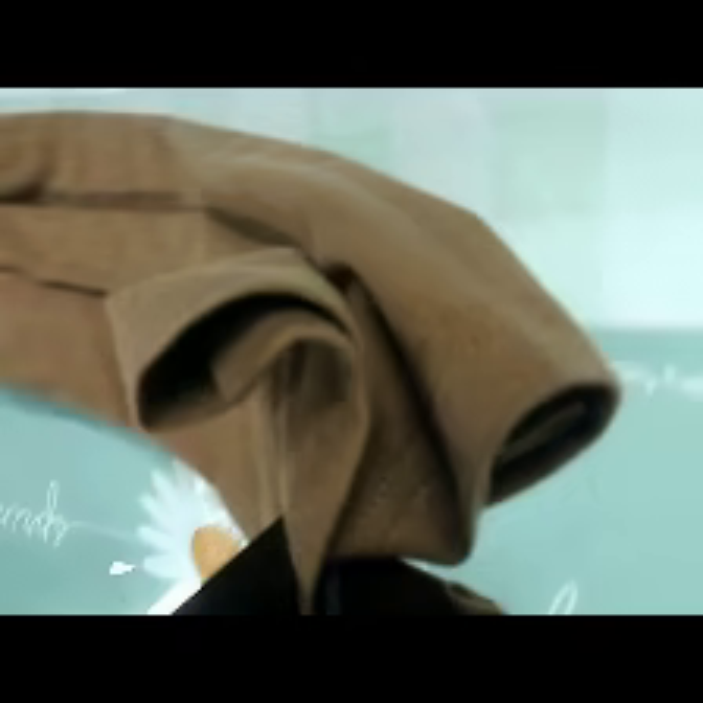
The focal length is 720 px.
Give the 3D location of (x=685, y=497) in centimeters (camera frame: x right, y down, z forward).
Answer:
(13.8, 3.9, 26.2)

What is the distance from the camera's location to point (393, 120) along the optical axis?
283 millimetres

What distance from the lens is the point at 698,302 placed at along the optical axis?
0.24 meters

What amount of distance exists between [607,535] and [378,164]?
6.78 inches

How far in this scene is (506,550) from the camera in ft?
1.00

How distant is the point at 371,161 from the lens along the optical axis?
0.29 meters

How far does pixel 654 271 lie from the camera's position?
9.80 inches

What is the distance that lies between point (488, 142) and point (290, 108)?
9.0cm

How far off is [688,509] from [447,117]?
0.556 ft

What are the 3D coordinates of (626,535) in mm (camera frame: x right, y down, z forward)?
(122, 55, 275)

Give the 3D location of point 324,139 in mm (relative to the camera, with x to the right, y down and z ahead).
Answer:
(8, -106, 304)

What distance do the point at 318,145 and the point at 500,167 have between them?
81 mm

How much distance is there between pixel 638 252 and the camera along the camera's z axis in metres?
0.25

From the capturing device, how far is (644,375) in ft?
0.85

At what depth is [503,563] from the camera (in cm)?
30.6

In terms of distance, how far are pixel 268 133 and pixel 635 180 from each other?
0.15 m

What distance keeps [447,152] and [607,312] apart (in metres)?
0.09

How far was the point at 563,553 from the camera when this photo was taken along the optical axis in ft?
0.95
